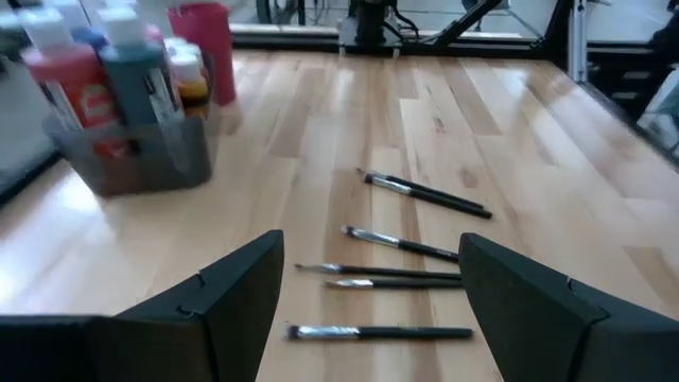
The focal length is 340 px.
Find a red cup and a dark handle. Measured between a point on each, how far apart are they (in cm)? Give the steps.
Red cup: pixel (198, 19), depth ~ 43.1 cm
Dark handle: pixel (376, 332), depth ~ 24.3 cm
Offset in the image plane ~ 37.9 cm
Depth offset = 43.1 - 24.3 = 18.8 cm
Straight-line distance = sqrt(offset in the image plane**2 + depth offset**2) = sqrt(37.9**2 + 18.8**2) = 42.3 cm
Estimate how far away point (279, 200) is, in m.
0.357
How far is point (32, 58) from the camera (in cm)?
27.2
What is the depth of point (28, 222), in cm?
32.7
